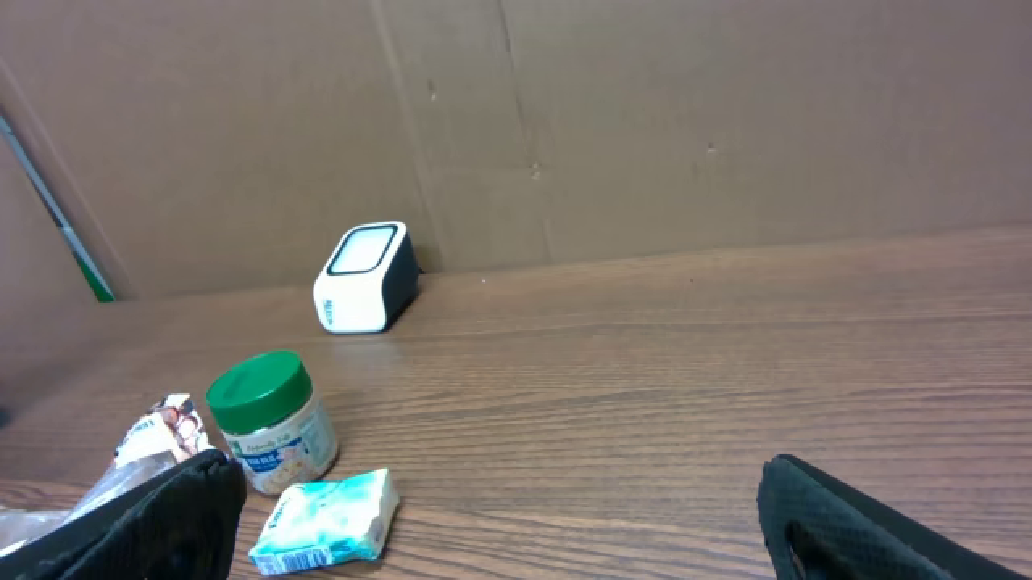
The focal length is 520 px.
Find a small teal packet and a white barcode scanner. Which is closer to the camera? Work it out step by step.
Small teal packet: pixel (328, 524), depth ≈ 30.1 cm
White barcode scanner: pixel (366, 282), depth ≈ 56.3 cm
Comparison: 30.1 < 56.3
Closer: small teal packet
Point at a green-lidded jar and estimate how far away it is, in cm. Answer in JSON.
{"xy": [263, 400], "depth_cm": 34.3}
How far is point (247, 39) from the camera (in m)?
0.634
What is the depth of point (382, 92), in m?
0.617
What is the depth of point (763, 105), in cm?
51.6
